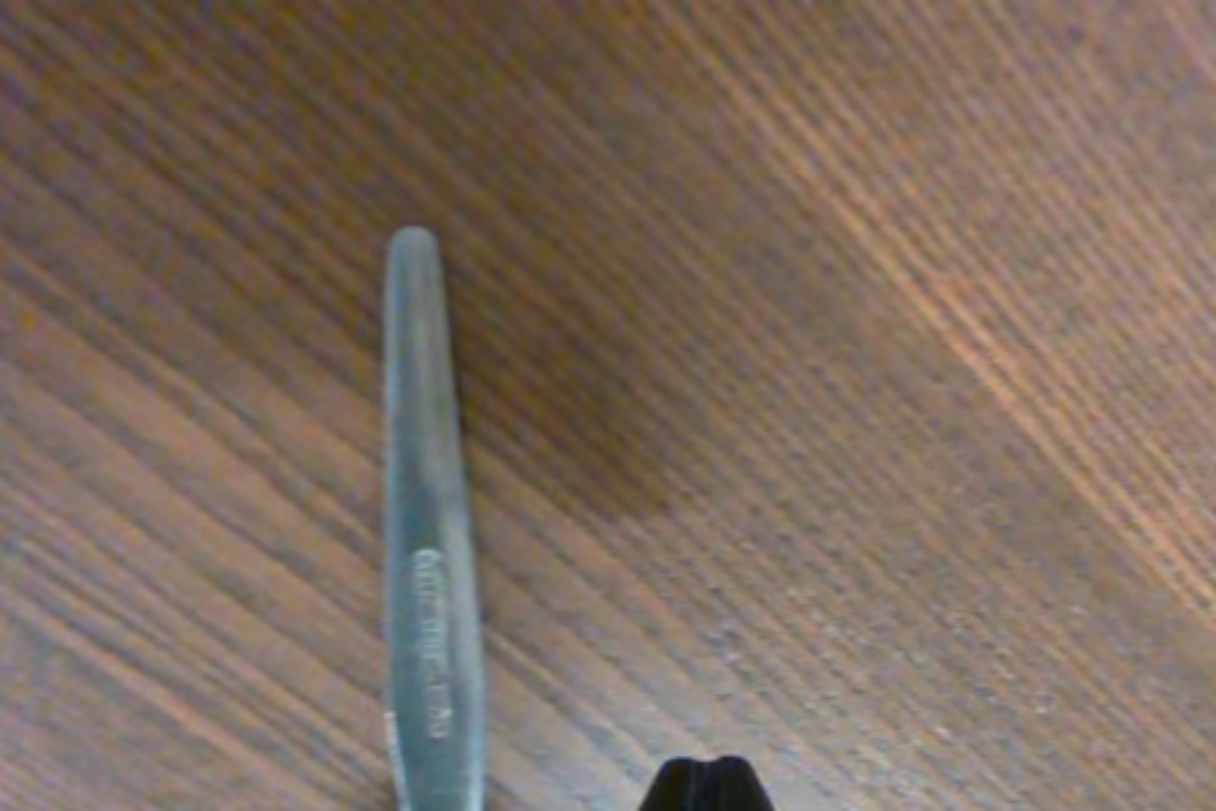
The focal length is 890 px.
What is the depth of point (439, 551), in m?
0.116
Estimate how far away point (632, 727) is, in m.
0.124
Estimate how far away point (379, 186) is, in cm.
10.9
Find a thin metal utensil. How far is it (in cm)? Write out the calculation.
Pixel: (431, 630)
Endpoints: (386, 611), (476, 602)
Apparent size = √((476 − 386)² + (611 − 602)²) = 90 px
Physical size ≈ 1.2 cm
Depth = focal length × physical size / apparent size = 890 × 1.2 / 90 = 11.9 cm
